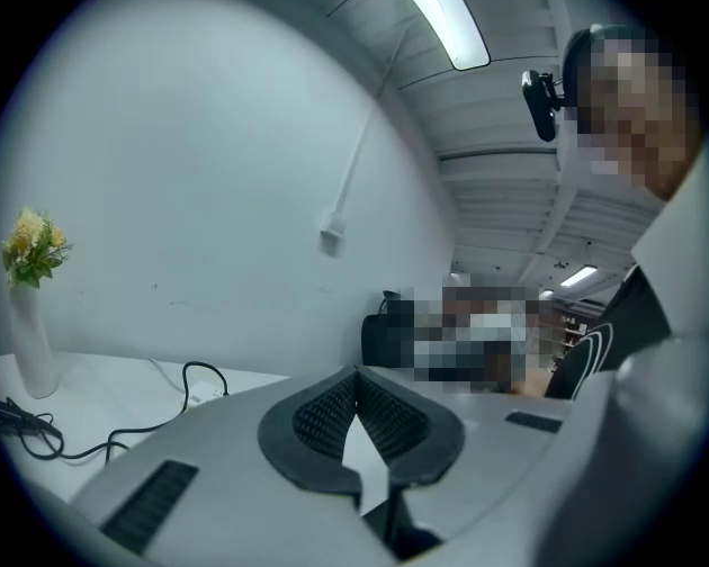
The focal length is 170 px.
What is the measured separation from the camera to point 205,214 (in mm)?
375

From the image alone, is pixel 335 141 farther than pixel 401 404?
Yes

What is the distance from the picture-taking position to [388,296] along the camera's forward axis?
881 mm

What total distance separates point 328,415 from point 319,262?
0.642m

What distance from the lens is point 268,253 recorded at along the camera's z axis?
534mm

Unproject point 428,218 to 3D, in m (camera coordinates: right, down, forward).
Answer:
(0.646, -0.569, 1.366)

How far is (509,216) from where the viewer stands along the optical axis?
1737mm

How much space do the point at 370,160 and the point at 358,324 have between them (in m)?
0.895

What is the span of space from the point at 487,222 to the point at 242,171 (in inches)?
115.63

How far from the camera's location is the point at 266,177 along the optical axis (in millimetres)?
471

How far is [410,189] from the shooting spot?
1082mm

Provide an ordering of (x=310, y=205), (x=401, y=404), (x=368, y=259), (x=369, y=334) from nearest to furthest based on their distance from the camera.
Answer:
1. (x=401, y=404)
2. (x=310, y=205)
3. (x=369, y=334)
4. (x=368, y=259)

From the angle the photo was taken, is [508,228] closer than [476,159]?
No

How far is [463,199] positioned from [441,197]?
2.185 ft

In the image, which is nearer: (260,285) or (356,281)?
(260,285)

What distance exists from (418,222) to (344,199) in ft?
2.483

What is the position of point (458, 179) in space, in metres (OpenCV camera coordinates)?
(1.021, -1.025, 1.357)

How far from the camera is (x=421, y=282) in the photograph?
144.8 centimetres

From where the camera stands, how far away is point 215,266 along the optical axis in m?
0.424

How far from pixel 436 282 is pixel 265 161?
1791mm

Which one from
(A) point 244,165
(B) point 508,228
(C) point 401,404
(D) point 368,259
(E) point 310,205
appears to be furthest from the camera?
(B) point 508,228

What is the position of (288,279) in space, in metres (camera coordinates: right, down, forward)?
(-0.242, -0.014, 0.602)

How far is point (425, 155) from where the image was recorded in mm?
1202
